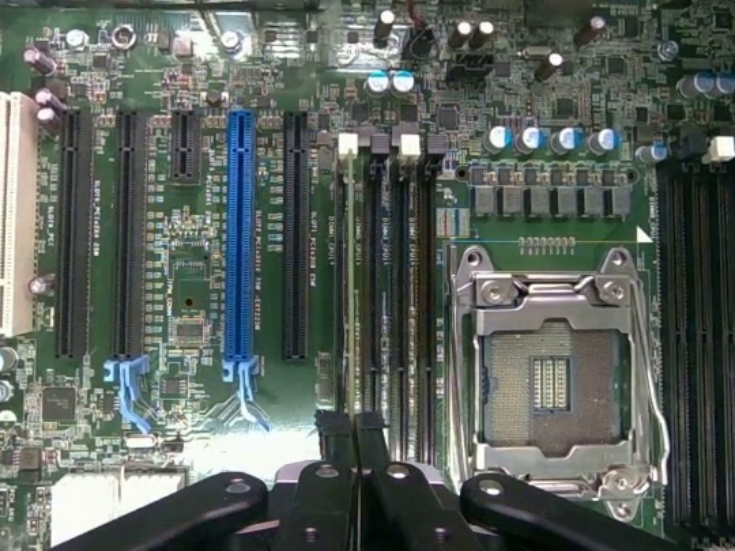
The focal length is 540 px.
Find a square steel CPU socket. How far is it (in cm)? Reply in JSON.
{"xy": [556, 366], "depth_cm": 20.1}
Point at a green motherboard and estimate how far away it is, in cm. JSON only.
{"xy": [199, 252], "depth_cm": 20.2}
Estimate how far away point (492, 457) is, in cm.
19.6
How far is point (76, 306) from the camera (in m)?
0.20
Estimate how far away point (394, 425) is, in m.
0.20
